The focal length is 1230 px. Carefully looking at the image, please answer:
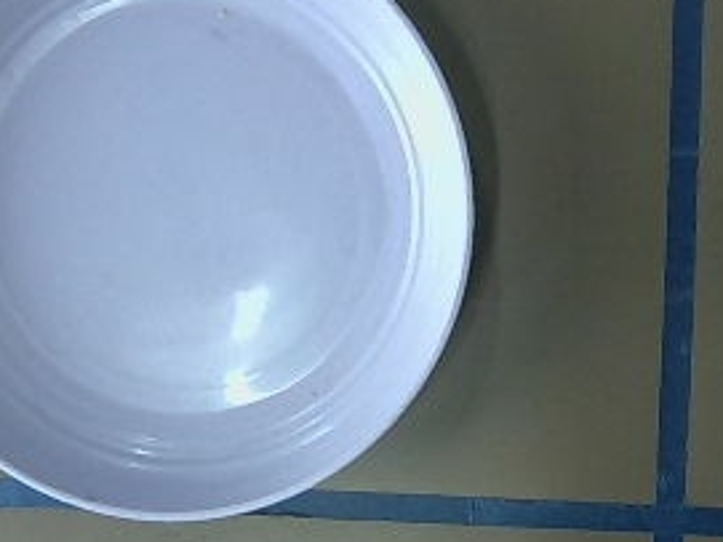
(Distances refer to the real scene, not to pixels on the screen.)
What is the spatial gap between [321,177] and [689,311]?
13.1 centimetres

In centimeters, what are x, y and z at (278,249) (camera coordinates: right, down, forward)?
(-2.8, -0.7, 42.1)

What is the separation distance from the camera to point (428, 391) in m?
0.418

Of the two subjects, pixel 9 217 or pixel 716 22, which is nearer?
pixel 716 22

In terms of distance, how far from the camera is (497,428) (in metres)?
0.416

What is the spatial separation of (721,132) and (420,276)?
11.0 cm

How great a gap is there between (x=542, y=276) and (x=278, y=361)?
94 mm

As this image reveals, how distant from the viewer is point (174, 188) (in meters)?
0.424

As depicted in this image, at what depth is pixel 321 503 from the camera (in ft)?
1.397

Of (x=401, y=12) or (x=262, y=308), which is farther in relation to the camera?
(x=262, y=308)

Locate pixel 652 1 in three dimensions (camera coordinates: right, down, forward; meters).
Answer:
(0.095, -0.088, 0.400)

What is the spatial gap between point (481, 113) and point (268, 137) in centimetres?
7.2

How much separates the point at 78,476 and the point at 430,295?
0.133m

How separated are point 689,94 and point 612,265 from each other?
0.061 metres

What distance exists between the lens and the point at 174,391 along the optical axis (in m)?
0.429

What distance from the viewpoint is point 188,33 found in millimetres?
418

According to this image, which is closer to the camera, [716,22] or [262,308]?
[716,22]

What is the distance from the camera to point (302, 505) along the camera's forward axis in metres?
0.427

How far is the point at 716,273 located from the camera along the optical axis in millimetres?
402

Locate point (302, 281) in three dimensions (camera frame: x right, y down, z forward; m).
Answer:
(-0.020, 0.004, 0.420)

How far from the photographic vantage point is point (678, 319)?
1.328 ft
